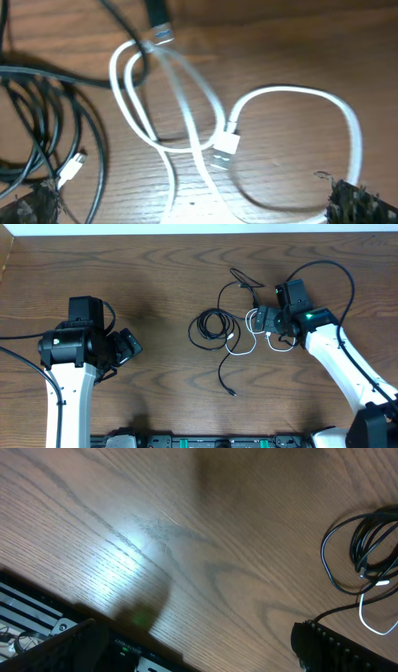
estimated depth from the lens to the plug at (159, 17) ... 204 mm
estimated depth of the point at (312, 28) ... 193 mm
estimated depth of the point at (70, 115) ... 220 mm
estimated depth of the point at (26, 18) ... 219 mm
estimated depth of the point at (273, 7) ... 195 mm
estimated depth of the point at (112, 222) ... 220 mm
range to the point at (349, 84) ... 192 mm
